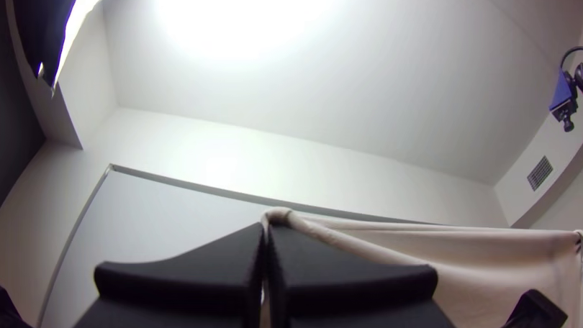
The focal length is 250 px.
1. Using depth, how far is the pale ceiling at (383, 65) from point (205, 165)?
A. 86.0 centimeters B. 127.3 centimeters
A
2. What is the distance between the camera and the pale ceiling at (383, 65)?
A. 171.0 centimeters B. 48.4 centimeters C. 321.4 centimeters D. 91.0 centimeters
D
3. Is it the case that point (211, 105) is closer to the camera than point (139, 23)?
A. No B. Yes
A
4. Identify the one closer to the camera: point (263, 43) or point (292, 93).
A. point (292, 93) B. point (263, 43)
B
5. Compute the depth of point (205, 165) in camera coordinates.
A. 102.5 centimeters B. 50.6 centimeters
A
